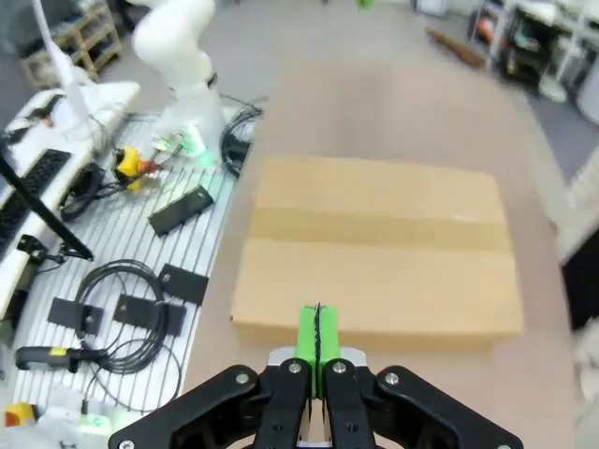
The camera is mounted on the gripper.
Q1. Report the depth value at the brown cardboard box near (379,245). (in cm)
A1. approximately 39.9 cm

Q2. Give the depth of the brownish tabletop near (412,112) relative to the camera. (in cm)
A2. approximately 69.3 cm

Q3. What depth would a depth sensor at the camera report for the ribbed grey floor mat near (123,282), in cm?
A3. approximately 65.4 cm

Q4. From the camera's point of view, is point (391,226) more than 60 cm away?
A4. no

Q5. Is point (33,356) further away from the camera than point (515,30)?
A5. no

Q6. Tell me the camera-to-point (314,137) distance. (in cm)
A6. approximately 64.9 cm

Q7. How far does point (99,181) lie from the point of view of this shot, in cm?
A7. approximately 73.5 cm

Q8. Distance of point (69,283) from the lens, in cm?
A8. approximately 65.1 cm

